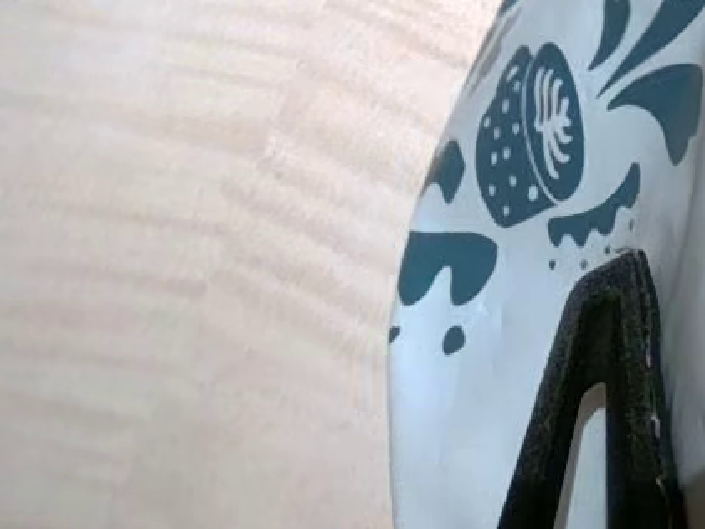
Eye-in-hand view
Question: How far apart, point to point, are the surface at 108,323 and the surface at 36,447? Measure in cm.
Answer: 3.0 centimeters

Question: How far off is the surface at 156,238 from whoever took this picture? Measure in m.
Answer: 0.252 meters

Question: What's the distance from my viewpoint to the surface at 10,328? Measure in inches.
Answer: 9.9 inches

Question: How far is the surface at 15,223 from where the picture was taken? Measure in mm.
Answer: 260 millimeters

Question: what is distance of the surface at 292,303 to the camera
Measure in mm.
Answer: 242 millimeters

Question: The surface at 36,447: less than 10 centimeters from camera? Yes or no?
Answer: no

